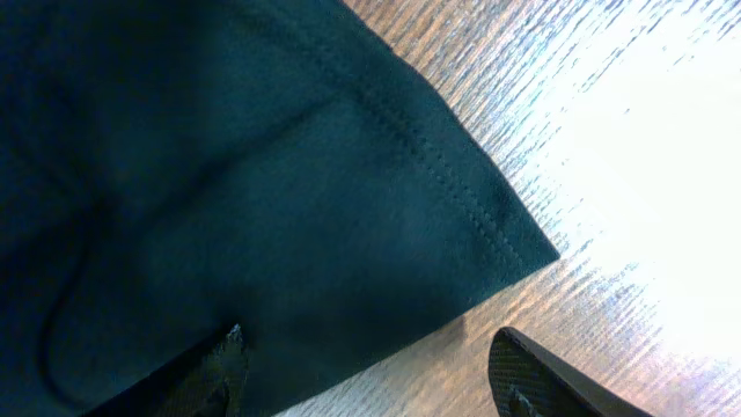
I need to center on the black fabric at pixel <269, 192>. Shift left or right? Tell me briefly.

To reach the black fabric at pixel <269, 192>, the hand has to go left.

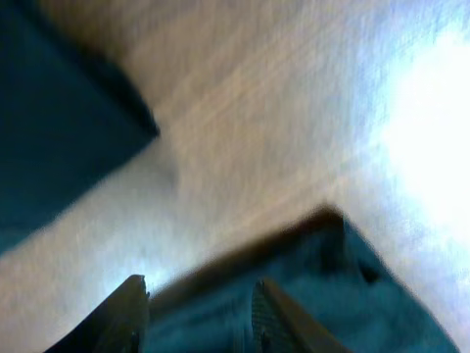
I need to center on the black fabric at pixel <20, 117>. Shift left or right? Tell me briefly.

To reach the black fabric at pixel <20, 117>, the hand has to go left.

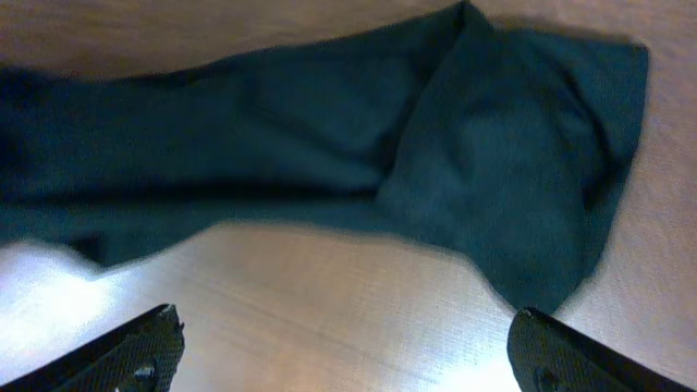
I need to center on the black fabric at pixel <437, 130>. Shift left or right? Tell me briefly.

To reach the black fabric at pixel <437, 130>, the hand has to go right.

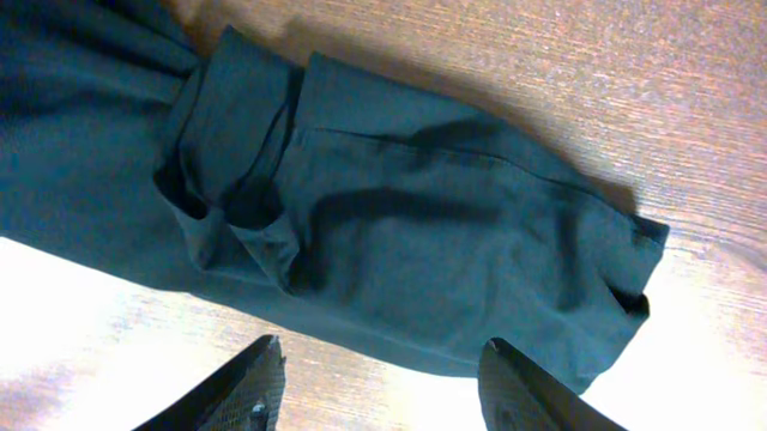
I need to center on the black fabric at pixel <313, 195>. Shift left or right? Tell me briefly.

To reach the black fabric at pixel <313, 195>, the hand has to go left.

